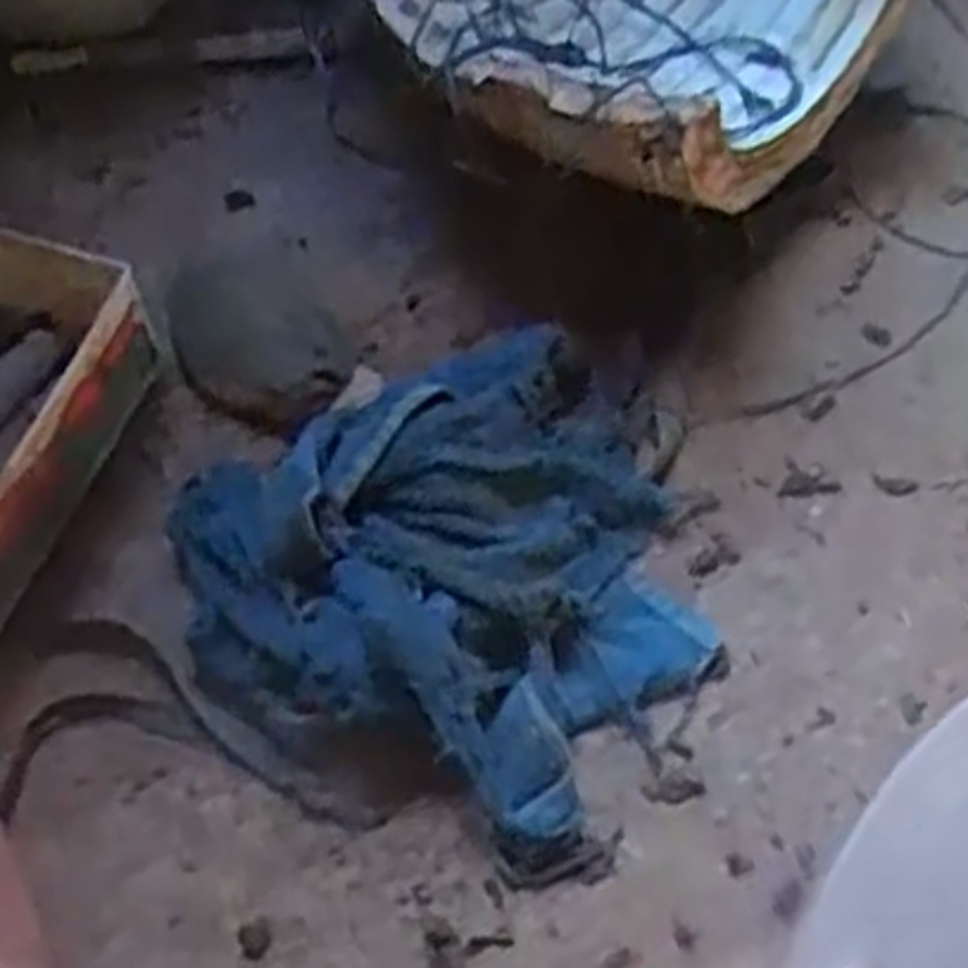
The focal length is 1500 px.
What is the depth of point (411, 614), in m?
0.76
